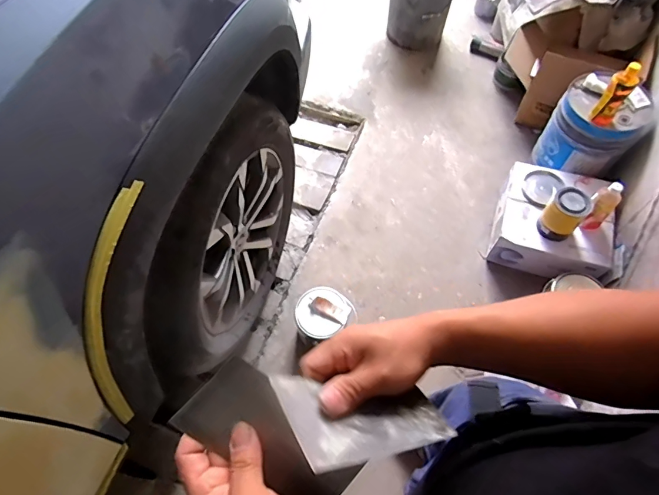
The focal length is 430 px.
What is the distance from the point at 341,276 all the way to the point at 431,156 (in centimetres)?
63.4

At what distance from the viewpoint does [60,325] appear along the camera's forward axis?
54.5 cm

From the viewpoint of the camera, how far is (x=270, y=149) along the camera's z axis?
3.775 feet

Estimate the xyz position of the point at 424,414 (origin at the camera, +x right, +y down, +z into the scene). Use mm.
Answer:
(77, 135, 349)

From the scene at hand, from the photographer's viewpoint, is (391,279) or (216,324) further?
(391,279)

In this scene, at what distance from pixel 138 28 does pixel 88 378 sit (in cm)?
115.5

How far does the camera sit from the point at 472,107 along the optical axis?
1835 mm

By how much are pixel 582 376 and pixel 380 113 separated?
1.685 metres

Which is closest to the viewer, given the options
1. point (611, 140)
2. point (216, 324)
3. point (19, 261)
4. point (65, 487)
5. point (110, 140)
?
point (19, 261)

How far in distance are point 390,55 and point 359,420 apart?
1.941 metres

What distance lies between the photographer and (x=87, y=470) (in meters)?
0.724

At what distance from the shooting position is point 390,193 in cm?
165.6

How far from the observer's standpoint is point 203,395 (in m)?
0.323

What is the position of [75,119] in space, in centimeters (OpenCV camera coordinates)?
(-83.2, -41.8, 140.7)

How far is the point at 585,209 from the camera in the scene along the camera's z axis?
1.255 meters

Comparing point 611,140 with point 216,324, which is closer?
point 216,324

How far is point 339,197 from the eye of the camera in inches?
64.13

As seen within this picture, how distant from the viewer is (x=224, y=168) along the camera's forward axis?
35.21 inches

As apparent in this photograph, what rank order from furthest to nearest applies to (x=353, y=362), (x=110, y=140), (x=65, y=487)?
(x=110, y=140)
(x=65, y=487)
(x=353, y=362)

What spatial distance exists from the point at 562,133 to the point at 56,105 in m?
1.651

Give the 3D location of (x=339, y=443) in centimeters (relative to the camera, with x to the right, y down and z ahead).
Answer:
(0.7, 13.9, 30.5)

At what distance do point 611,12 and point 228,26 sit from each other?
1621 mm
